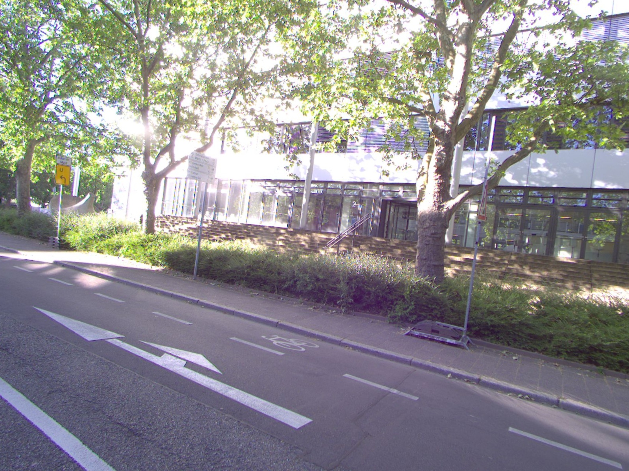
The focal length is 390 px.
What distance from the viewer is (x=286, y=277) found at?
9946 mm

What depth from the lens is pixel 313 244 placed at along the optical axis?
18237mm

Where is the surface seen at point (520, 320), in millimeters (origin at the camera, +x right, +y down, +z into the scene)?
(3845, 1540, 7240)

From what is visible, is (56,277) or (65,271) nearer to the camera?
(56,277)

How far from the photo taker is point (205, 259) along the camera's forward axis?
38.2ft

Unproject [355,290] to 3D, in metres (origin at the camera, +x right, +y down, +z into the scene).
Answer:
(0.94, 1.21, 8.81)

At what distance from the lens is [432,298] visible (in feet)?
26.0

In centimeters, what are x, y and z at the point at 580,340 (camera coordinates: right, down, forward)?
(459, 175, 670)

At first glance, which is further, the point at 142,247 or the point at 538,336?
the point at 142,247

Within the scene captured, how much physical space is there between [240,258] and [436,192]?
5716 millimetres

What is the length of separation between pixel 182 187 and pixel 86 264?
2182 centimetres

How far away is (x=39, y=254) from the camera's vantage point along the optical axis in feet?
42.6

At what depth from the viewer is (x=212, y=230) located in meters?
22.2

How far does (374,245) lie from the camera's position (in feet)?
57.0

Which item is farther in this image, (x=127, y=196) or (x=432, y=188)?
(x=127, y=196)

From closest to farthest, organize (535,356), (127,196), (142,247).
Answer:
(535,356)
(142,247)
(127,196)

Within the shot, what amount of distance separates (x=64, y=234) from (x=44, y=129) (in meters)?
9.15

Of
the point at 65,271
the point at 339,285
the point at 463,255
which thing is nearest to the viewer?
the point at 339,285

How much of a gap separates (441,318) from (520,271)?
749 centimetres

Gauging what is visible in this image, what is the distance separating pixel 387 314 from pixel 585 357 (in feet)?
11.7

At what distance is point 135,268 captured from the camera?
12.3 m

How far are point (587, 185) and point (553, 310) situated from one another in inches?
504

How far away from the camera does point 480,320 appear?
7.48m
